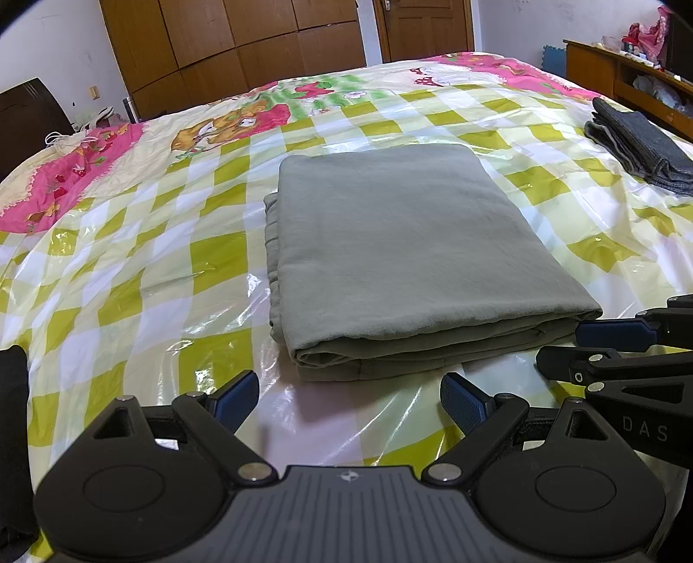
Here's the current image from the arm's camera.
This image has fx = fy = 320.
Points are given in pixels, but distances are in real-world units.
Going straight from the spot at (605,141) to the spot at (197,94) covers 90.7 inches.
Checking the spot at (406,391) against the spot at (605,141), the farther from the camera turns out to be the spot at (605,141).
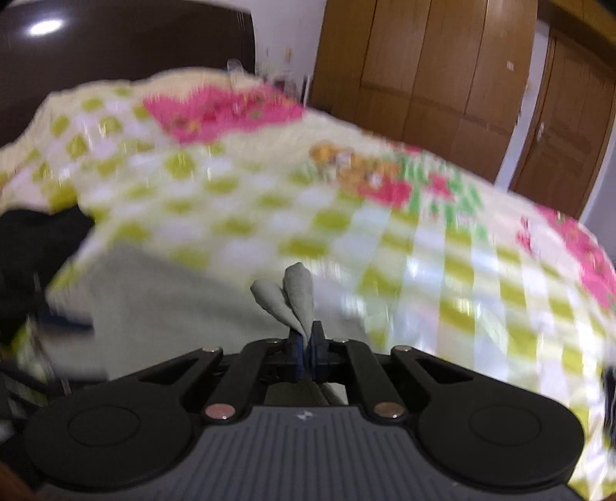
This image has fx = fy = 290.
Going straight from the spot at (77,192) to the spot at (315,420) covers 22.6 inches.
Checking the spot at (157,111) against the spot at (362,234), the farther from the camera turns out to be the spot at (157,111).
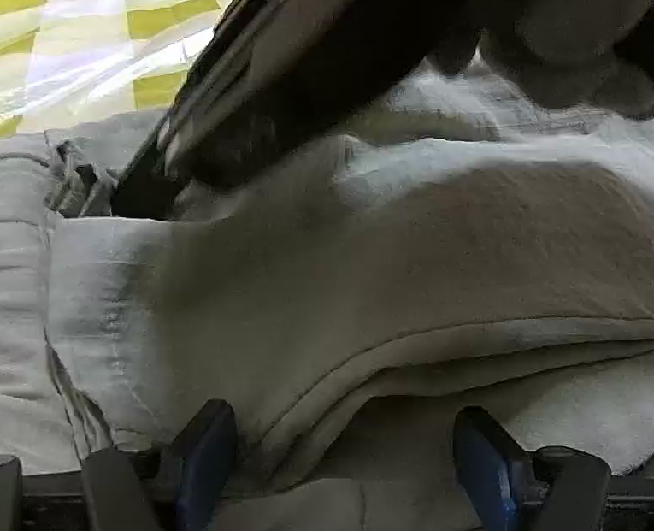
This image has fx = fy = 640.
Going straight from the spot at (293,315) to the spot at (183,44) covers 8.5 inches.
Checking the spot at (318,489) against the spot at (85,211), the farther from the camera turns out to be the spot at (85,211).
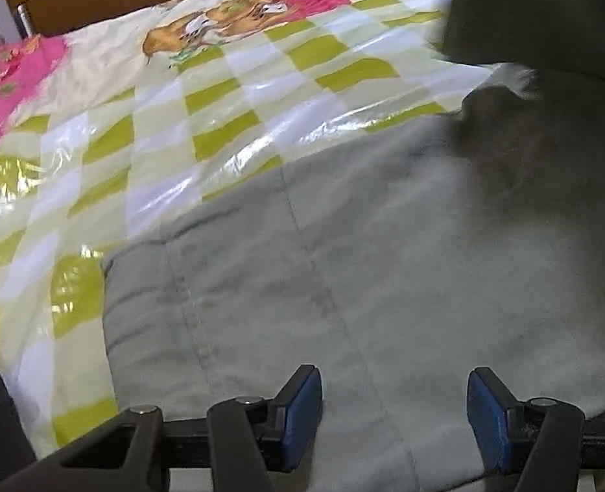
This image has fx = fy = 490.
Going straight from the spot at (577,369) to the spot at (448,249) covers 3.0 inches.
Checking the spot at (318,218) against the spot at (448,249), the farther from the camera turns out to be the spot at (318,218).
